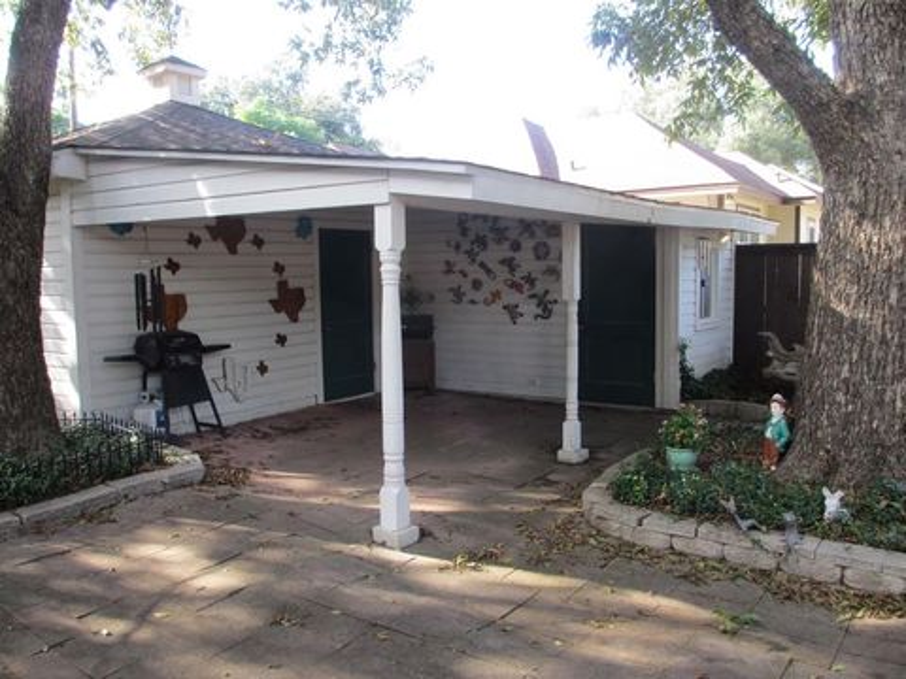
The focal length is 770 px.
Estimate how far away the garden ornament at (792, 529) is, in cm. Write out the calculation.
Edges: (786, 511), (795, 549)
True size: about 20.2 cm
Apparent size = sqrt((795 - 786)^2 + (549 - 511)^2) = 39 px
Depth = focal length * true size / apparent size = 770 * 20.2 / 39 = 398.8 cm
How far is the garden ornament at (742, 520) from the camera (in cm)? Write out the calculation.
Edges: (721, 498), (755, 531)
True size: about 25.8 cm
Apparent size = sqrt((755 - 721)^2 + (531 - 498)^2) = 47 px
Depth = focal length * true size / apparent size = 770 * 25.8 / 47 = 422.7 cm
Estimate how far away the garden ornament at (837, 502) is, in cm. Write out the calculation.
Edges: (826, 486), (826, 522)
True size: about 19.3 cm
Apparent size = 522 - 486 = 36 px
Depth = focal length * true size / apparent size = 770 * 19.3 / 36 = 412.8 cm
